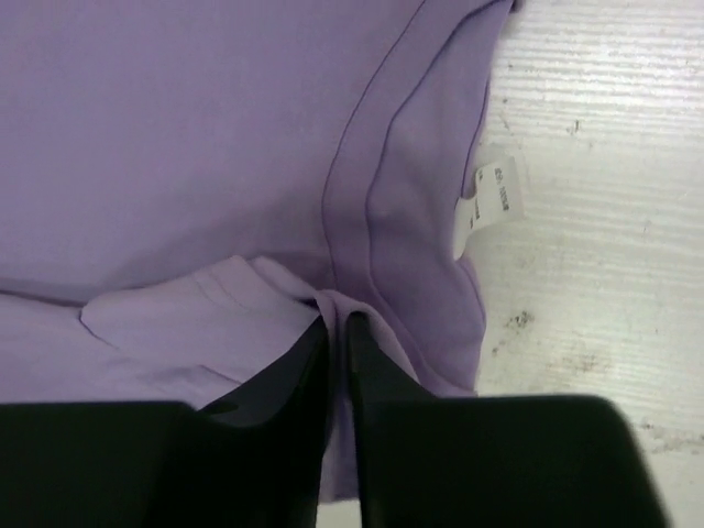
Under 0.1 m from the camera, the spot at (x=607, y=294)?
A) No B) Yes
A
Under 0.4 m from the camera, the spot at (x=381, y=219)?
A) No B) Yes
B
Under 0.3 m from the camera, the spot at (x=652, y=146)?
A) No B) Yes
B
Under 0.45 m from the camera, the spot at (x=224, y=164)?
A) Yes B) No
A
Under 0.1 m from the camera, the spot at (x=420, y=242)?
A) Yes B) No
B
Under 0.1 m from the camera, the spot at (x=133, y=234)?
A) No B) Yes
A
